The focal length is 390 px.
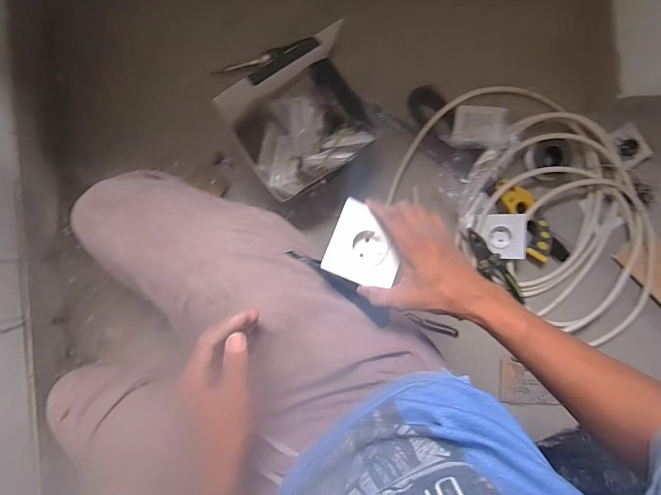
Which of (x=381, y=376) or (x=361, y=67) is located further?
(x=361, y=67)

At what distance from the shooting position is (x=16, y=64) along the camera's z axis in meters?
0.671

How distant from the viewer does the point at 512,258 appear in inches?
28.51

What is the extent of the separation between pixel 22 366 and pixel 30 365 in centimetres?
1.5

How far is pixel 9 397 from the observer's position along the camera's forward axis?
60.4 cm

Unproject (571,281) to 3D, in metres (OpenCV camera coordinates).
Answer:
(0.507, 0.071, 0.770)

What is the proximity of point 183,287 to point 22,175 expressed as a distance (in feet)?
1.352

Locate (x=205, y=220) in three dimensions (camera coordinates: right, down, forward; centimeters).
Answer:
(-14.8, -3.2, 47.7)

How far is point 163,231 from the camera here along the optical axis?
18.42 inches

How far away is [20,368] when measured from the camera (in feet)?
2.050

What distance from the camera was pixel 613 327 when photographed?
2.525 ft

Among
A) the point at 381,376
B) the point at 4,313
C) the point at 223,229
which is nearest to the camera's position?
the point at 381,376

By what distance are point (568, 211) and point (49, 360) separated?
39.60 inches

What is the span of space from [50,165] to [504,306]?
779 millimetres

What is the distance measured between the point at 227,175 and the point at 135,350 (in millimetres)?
363

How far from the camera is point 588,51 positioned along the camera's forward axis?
28.19 inches

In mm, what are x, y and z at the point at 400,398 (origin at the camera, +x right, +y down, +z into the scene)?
(75, 160, 403)

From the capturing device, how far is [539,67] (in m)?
0.739

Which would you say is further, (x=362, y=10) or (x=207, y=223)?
(x=362, y=10)

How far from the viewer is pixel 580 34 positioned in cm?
70.7

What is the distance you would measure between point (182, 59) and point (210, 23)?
87 mm

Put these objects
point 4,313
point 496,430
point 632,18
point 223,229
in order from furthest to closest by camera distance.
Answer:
point 632,18
point 4,313
point 223,229
point 496,430
